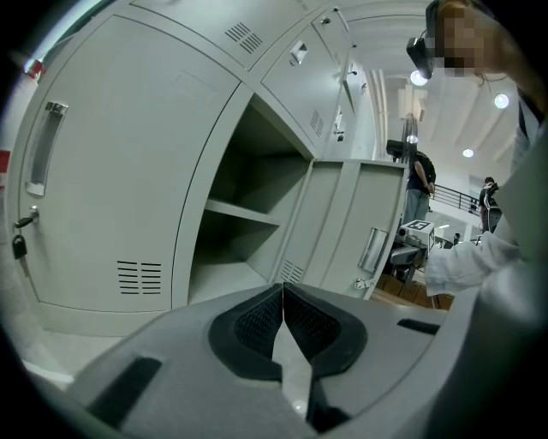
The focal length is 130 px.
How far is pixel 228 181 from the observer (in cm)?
57.9

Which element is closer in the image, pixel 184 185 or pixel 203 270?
pixel 184 185

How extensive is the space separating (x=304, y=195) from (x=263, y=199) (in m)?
0.172

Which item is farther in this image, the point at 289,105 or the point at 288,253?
the point at 288,253

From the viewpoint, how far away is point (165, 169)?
128 mm

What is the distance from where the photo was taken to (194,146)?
14.5 centimetres

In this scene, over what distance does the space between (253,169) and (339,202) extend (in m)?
0.398

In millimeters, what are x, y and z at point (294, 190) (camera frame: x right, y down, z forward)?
(52, -92, 406)

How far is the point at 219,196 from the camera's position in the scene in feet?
1.863

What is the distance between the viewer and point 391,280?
454 mm

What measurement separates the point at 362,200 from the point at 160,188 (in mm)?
394

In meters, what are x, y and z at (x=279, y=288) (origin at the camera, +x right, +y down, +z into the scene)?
(0.001, 0.057, 0.099)

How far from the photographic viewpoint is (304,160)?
0.393 m

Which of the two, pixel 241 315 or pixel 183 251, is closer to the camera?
pixel 241 315

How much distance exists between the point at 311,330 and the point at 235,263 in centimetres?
44.1

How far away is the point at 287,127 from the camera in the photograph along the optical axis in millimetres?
256

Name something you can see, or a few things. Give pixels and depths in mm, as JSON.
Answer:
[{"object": "door", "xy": [360, 214], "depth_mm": 287}]

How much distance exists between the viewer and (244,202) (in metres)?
0.556
